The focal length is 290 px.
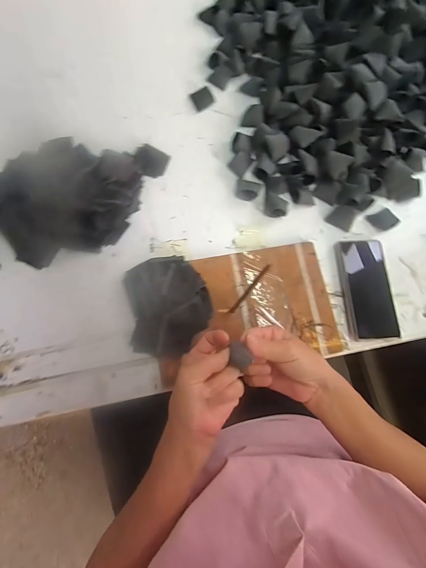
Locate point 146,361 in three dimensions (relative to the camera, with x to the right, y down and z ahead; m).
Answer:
(-0.100, 0.113, 0.431)

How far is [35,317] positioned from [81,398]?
0.470 feet

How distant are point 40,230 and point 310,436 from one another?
1.657ft

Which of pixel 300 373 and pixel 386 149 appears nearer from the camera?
pixel 300 373

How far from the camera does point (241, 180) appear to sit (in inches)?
19.91

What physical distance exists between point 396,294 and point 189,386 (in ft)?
1.230

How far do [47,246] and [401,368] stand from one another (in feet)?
3.263

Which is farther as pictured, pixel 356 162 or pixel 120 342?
pixel 356 162

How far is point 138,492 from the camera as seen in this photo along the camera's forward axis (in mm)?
311

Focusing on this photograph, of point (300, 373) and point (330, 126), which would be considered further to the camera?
point (330, 126)

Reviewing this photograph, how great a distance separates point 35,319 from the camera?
0.437m

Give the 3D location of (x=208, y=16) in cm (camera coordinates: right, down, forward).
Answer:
(-1.1, -55.3, 57.4)

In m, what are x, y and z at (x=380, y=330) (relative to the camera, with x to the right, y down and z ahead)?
(0.257, 0.071, 0.465)

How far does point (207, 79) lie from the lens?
0.549m

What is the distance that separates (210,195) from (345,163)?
228 millimetres

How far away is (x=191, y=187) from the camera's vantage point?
49.6 centimetres

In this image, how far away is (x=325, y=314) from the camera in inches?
18.17

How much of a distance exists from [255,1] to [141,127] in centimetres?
37.3

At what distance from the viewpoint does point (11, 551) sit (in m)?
1.021

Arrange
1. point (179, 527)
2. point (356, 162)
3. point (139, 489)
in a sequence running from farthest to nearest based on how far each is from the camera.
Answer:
point (356, 162)
point (139, 489)
point (179, 527)

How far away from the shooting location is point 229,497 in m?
0.291

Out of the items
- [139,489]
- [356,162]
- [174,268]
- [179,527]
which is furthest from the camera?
[356,162]

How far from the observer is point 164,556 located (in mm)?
262
